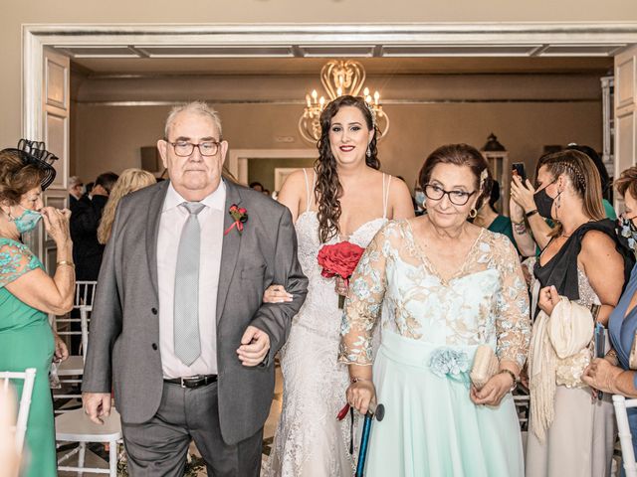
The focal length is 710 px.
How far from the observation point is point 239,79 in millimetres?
11445

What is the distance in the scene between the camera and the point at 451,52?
561 cm

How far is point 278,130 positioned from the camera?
38.1 feet

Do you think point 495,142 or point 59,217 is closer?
point 59,217

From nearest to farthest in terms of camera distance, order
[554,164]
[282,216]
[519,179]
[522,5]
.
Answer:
[282,216] → [554,164] → [519,179] → [522,5]

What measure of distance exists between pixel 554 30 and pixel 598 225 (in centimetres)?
282

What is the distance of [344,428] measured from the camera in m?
3.34

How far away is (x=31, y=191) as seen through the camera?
10.3 feet

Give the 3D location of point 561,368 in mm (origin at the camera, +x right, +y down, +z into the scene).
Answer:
(955, 510, 2795)

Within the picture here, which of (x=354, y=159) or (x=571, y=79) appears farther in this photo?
(x=571, y=79)

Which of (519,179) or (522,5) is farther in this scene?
(522,5)

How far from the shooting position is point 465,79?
11375 millimetres

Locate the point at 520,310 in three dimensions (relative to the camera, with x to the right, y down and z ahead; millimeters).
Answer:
(710, 254, 2510)

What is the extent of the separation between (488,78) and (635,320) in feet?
31.1

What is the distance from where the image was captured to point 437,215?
8.02ft

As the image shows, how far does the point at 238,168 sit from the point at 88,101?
264 cm

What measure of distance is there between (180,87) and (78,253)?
6209mm

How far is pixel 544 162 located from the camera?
3221 millimetres

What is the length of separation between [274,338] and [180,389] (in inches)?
14.6

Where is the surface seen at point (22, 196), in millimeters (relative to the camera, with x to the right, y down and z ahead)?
(-1285, -184, 3092)

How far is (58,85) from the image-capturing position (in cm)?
573

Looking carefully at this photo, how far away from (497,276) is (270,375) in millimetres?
905

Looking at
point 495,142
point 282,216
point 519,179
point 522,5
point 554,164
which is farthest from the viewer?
point 495,142
